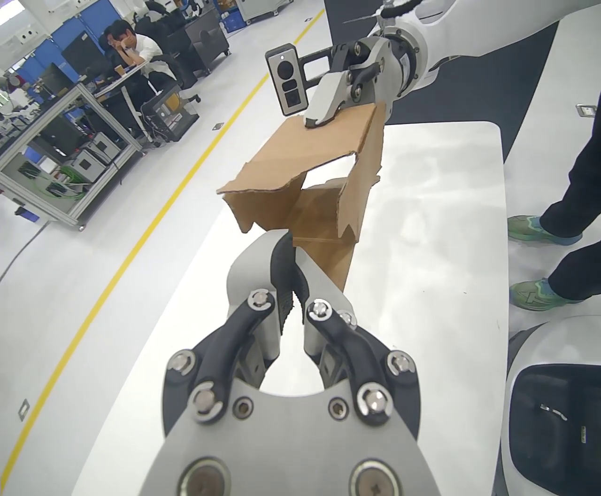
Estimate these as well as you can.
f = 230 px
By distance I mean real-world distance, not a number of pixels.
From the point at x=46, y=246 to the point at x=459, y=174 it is 3.69 m.
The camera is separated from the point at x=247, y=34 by 3.94 m.
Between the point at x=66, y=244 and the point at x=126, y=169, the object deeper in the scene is the point at x=126, y=169.
